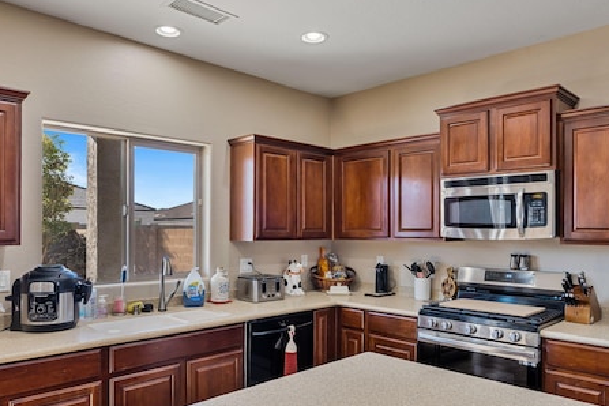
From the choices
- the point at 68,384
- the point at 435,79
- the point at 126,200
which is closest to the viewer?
the point at 68,384

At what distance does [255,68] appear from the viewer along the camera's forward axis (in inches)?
154

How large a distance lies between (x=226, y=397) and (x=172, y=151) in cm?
246

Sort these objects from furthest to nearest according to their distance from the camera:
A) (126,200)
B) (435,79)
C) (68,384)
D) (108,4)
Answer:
(435,79) > (126,200) > (108,4) > (68,384)

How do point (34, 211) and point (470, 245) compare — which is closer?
point (34, 211)

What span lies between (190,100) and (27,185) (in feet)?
4.38

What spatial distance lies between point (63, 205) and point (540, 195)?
3.02 metres

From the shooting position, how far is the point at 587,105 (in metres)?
3.16

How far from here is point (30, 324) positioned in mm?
2515

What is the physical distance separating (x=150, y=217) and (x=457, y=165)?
224 centimetres

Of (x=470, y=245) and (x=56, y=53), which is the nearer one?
(x=56, y=53)

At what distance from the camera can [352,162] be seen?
417 cm

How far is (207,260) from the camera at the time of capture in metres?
3.70

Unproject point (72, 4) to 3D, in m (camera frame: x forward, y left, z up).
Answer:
(2.78, 1.34, 1.14)

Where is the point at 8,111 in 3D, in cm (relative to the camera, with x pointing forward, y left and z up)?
(245, 152, 47)

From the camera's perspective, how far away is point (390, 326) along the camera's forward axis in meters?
3.38

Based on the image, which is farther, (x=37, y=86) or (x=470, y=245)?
(x=470, y=245)

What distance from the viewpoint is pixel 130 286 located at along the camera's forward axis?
128 inches

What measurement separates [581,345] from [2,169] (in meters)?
3.19

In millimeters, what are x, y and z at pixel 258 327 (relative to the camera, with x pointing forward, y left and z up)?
(3134, 312, -840)

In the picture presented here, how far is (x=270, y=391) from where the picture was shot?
160cm

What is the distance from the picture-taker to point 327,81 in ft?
13.9

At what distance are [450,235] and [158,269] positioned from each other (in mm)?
2141
